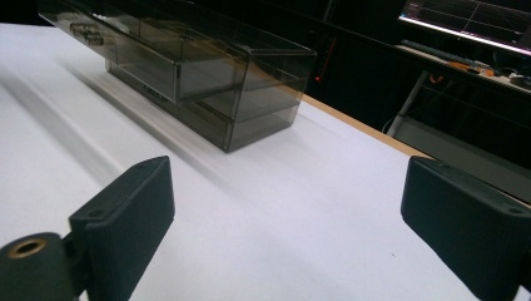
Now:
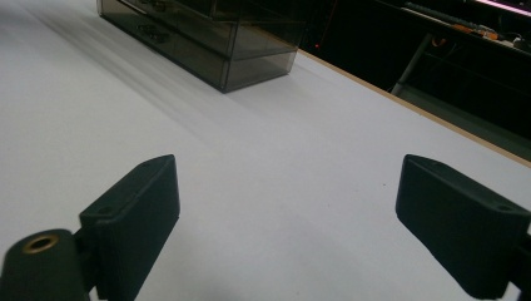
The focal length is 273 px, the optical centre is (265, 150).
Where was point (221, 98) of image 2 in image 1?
[224, 159]
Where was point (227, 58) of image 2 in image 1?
[230, 120]
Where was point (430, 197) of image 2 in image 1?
on the gripper
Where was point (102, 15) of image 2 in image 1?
[109, 71]
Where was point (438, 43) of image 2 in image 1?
[436, 79]
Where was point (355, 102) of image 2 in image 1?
[358, 153]
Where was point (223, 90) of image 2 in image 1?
[226, 150]
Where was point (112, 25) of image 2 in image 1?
[118, 80]
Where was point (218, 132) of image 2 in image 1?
[221, 201]
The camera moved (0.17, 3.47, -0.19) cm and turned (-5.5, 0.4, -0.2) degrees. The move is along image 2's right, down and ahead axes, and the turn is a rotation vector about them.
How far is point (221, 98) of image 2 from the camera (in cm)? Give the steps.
In image 1: (224, 159)
Lens distortion: small
Without the rotation = (224, 159) rotated by (5.5, -0.4, 0.2) degrees = (222, 133)
Parallax in y = 133 - 98 = 35 px
Pixels from centre = 133 - 150 = -17 px
Depth = (focal length * move down - pixels from centre * move ahead) / parallax = (273 * 3.47 - (-17) * (-0.19)) / 35 = (947.31 - 3.23) / 35 = 944.08 / 35 = 27.0 cm
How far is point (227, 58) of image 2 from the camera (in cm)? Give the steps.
In image 1: (230, 120)
Lens distortion: small
Without the rotation = (230, 120) rotated by (5.5, -0.4, 0.2) degrees = (228, 93)
Parallax in y = 93 - 58 = 35 px
Pixels from centre = 93 - 150 = -57 px
Depth = (focal length * move down - pixels from centre * move ahead) / parallax = (273 * 3.47 - (-57) * (-0.19)) / 35 = (947.31 - 10.83) / 35 = 936.48 / 35 = 26.8 cm
